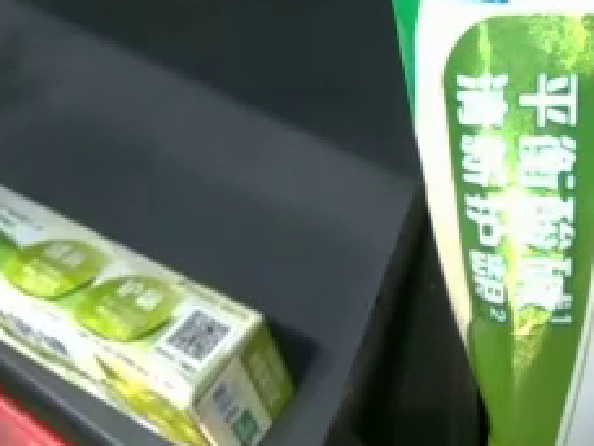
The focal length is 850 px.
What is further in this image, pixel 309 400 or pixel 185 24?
pixel 185 24

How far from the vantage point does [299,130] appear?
0.408 metres

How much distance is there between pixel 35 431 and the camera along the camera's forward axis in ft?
1.109

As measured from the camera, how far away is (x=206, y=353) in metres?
0.270

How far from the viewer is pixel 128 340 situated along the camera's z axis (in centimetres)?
27.9

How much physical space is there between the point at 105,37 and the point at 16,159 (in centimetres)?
9.5

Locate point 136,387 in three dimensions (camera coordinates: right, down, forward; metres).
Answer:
(-0.049, 0.052, 0.283)

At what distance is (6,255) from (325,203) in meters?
0.126

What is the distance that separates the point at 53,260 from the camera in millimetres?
306

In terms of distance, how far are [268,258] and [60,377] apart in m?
0.089

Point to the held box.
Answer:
[574, 66]

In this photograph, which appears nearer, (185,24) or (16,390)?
(16,390)

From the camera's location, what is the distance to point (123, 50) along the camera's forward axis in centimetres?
49.3

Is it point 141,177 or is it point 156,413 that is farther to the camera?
point 141,177

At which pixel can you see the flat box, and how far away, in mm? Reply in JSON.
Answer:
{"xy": [14, 276], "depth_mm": 306}

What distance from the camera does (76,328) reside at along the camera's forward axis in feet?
0.944

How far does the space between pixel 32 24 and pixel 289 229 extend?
0.246 m

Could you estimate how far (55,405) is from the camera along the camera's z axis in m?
0.339

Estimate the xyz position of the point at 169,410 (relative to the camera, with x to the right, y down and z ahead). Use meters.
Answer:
(-0.038, 0.059, 0.279)
